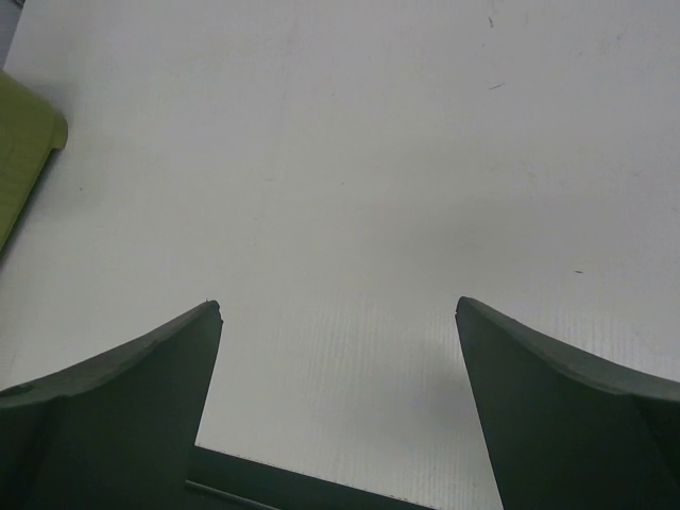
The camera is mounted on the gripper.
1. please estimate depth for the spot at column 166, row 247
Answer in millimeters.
Approximately 468 millimeters
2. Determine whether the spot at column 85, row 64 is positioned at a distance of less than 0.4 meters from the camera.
Nope
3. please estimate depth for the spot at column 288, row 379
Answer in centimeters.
Approximately 37.4 centimeters
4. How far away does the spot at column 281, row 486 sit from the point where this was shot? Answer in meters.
Approximately 0.352 meters
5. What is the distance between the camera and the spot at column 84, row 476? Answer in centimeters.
Approximately 7.2 centimeters
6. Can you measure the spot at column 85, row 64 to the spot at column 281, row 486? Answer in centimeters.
Approximately 65.7 centimeters
